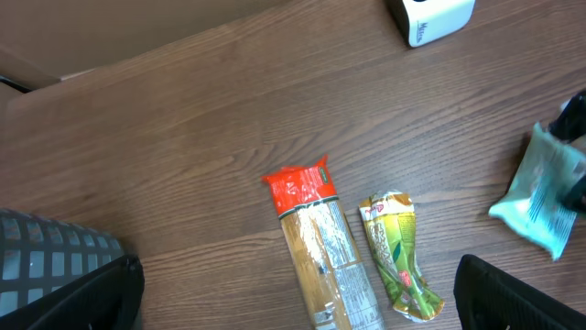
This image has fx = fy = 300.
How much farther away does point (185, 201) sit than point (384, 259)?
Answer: 12.0 cm.
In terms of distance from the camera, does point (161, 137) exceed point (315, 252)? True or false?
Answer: True.
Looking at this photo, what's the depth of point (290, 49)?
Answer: 49.0 cm.
